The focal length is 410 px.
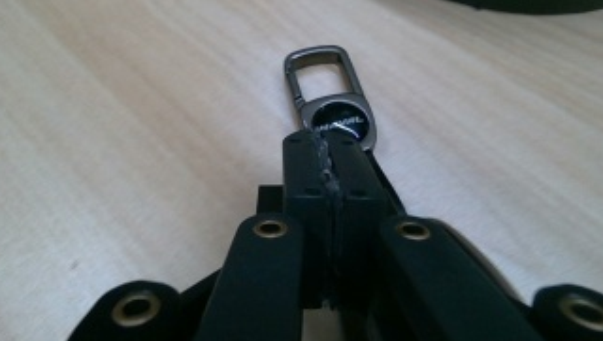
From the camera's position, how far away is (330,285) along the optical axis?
0.082m

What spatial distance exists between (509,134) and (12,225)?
0.473ft

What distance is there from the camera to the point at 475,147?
0.121 m

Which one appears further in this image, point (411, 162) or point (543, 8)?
point (543, 8)

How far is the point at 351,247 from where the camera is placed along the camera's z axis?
79 millimetres

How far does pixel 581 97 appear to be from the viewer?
0.128 meters

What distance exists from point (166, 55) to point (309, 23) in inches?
2.00

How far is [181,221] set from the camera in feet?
0.364

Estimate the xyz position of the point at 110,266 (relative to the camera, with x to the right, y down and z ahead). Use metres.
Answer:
(-0.050, 0.025, 0.105)

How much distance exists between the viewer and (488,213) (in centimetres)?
11.2

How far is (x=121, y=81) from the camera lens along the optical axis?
0.431 feet

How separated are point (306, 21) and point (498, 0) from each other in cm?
6.6

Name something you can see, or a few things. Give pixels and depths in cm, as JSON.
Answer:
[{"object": "round black emblem", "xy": [340, 117], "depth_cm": 10.0}]

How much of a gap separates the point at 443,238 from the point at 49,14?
0.510 feet

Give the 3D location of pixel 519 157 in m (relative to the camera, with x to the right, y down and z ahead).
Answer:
(0.062, -0.004, 0.120)

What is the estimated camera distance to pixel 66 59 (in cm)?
13.6

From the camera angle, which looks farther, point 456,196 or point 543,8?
point 543,8
